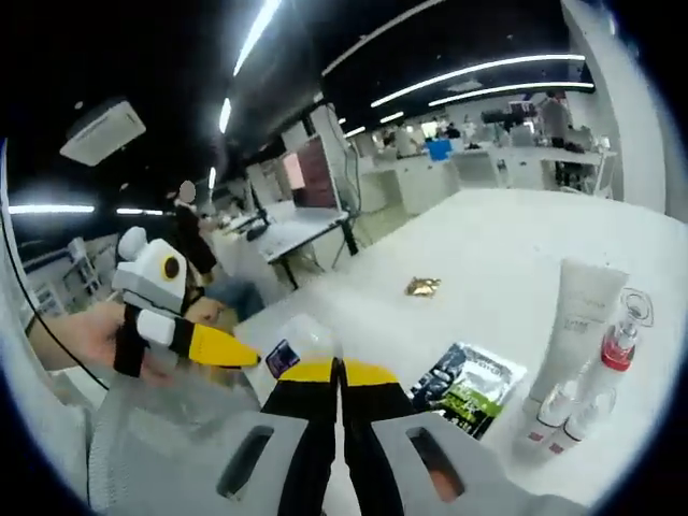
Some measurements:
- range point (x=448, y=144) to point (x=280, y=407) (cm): 303.2
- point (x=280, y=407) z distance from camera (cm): 6.3
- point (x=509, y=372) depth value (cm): 20.3
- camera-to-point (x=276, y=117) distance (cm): 54.5
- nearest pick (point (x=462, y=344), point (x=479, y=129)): point (x=462, y=344)
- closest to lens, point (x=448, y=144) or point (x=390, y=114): point (x=448, y=144)
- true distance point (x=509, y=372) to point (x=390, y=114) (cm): 557.9
